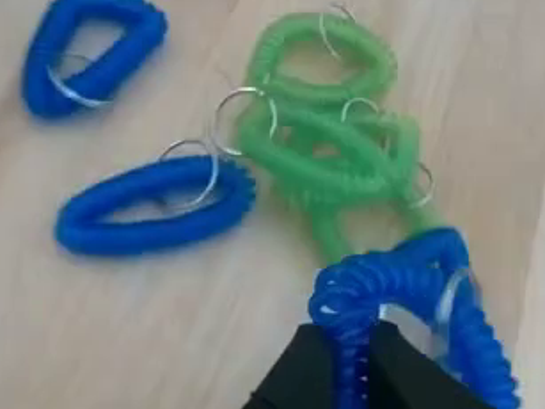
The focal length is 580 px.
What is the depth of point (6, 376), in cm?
16.5
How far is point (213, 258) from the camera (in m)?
0.191
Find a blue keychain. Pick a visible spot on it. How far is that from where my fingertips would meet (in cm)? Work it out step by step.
Where the fingertips would meet: at (342, 347), depth ≈ 10.9 cm
Blue keychain: at (57, 96), depth ≈ 18.8 cm
Ahead = object depth - fingertip depth = 18.8 - 10.9 = 7.9 cm
Right of the fingertips ≈ -8.6 cm
Down from the fingertips ≈ -6.9 cm
Total distance = √(ahead² + right² + down²) = √(7.9² + (-8.6)² + (-6.9)²) = 13.6 cm
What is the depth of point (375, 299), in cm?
11.7
